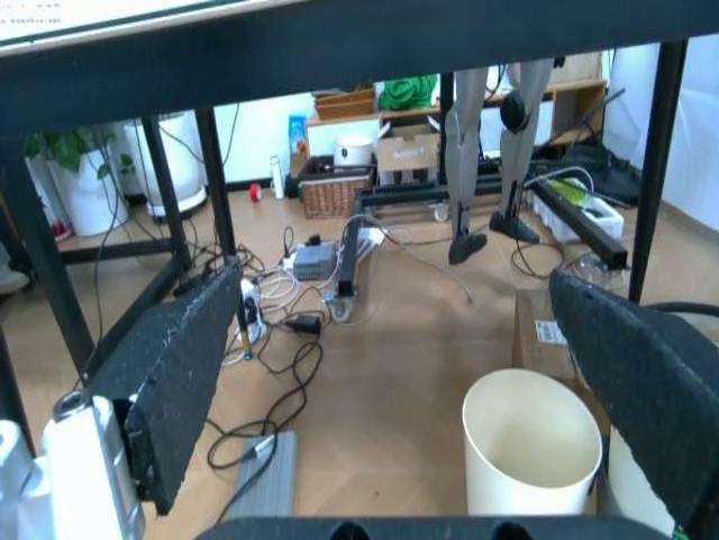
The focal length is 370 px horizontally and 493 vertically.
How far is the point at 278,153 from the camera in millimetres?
2677

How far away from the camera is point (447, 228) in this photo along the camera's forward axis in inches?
74.58

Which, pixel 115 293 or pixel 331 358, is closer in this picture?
pixel 331 358

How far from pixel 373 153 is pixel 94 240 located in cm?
190.0

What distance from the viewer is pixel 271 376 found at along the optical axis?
47.93 inches

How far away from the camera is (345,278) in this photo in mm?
1329

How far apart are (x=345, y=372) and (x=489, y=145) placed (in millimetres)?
1594

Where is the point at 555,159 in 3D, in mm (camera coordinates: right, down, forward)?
(1205, -509, 2177)

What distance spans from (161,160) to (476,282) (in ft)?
4.917

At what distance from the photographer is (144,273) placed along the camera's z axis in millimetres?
1917

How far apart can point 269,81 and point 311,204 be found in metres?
1.962

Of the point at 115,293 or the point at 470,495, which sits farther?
the point at 115,293

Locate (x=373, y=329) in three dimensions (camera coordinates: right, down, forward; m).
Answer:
(0.064, 0.159, 1.349)

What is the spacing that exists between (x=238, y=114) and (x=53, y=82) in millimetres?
2553

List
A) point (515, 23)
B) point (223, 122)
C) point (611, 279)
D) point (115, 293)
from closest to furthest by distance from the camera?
point (515, 23)
point (611, 279)
point (115, 293)
point (223, 122)

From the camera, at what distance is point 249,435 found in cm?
103.3

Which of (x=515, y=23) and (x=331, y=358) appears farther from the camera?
(x=331, y=358)

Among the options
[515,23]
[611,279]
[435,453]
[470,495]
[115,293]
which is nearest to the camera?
[515,23]

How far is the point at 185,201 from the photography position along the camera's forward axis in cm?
247.8

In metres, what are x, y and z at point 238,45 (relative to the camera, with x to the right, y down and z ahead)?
(-0.073, -0.105, 0.224)

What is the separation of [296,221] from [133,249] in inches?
34.66

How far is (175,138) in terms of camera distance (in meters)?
2.305

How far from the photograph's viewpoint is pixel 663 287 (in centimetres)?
130.7
